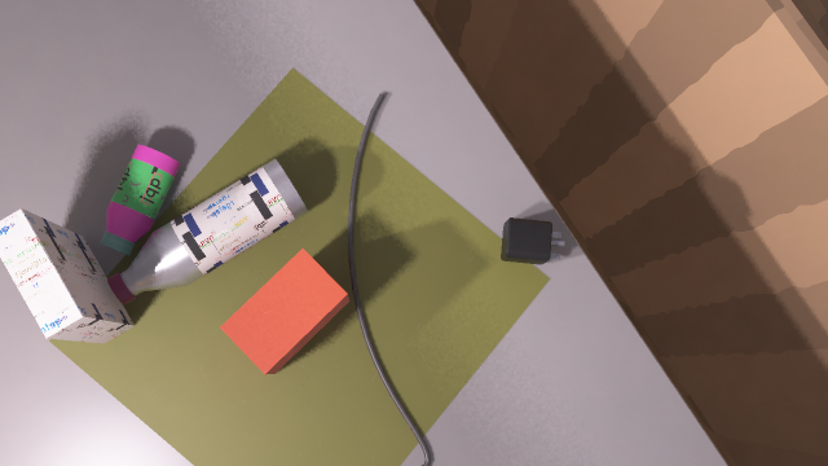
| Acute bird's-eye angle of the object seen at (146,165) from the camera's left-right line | 68° |
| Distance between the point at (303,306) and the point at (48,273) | 9 in |
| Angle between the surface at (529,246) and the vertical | 88° |
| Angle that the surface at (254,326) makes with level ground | 0° |
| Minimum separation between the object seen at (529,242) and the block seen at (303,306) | 6 in |
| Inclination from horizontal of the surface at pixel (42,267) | 0° |
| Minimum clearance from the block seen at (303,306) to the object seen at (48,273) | 4 in |
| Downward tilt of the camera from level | 81° |
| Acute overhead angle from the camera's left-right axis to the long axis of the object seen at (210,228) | 33° |
